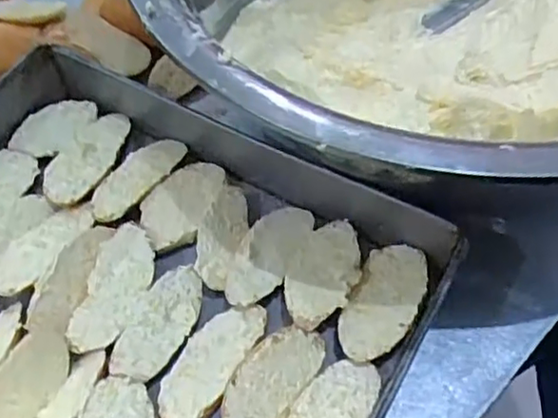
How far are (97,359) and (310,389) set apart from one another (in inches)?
5.46

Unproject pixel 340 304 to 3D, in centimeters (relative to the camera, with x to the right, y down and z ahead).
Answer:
(4.0, 6.2, 41.1)

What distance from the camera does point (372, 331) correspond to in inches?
15.97

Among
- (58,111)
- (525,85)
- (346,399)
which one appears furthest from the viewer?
(58,111)

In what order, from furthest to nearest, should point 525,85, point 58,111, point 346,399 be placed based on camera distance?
1. point 58,111
2. point 525,85
3. point 346,399

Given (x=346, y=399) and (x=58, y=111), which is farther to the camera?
(x=58, y=111)

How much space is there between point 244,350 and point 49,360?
0.412 ft

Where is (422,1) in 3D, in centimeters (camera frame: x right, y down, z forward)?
(13.2, -19.2, 58.2)

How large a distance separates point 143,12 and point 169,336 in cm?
20.6

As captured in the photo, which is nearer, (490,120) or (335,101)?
(490,120)

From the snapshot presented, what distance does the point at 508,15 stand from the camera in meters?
0.538

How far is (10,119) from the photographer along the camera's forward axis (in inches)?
19.00

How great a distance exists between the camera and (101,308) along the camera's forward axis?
16.64 inches

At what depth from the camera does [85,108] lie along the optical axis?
0.503m

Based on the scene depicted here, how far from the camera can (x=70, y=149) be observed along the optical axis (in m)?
0.487

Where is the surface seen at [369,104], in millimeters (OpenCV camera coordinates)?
(64, -74, 444)

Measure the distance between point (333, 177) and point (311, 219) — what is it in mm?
45

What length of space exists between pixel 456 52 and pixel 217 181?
22.2cm

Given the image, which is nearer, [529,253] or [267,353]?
[267,353]

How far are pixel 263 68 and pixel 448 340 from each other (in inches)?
9.45

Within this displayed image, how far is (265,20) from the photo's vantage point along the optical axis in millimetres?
547

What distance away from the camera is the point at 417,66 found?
484 mm

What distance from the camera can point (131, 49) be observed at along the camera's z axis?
0.556 meters
